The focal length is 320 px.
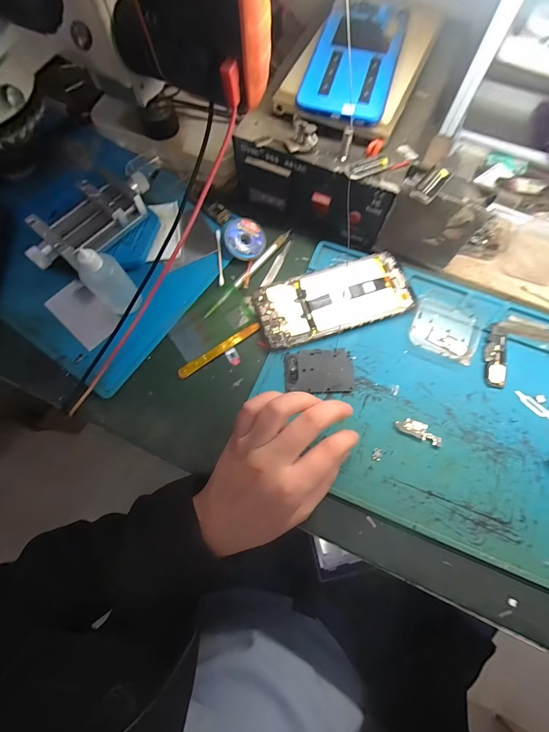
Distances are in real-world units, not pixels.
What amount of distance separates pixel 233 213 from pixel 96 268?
17.4 cm

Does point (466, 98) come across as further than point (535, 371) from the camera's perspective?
Yes

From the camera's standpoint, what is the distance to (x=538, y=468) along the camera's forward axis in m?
0.287

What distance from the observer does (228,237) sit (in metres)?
0.347

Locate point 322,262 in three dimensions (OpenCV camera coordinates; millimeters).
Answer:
(53, -115, 352)

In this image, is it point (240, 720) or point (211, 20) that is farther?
point (240, 720)

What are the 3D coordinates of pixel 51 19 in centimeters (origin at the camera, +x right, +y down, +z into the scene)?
(-12.5, -19.4, 17.7)

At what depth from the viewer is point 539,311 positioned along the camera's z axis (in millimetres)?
335

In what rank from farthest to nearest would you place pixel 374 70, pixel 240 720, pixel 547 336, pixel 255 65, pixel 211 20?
1. pixel 547 336
2. pixel 374 70
3. pixel 240 720
4. pixel 255 65
5. pixel 211 20

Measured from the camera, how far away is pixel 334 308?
12.88 inches

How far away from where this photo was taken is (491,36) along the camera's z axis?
315 mm

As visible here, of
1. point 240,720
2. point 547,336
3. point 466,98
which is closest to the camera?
point 240,720

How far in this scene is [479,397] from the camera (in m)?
0.308

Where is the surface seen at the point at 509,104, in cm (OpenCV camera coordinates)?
(31.6, -35.2, 42.6)

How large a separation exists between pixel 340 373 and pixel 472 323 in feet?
0.485

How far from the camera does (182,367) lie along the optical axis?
12.58 inches

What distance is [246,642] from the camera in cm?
31.1

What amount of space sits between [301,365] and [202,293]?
0.134 meters

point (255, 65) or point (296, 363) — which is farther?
point (296, 363)

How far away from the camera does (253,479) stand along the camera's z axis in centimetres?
23.4

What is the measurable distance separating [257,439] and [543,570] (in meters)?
0.263

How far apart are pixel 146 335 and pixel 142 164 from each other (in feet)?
0.739

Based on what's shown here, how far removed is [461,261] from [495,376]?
138 millimetres
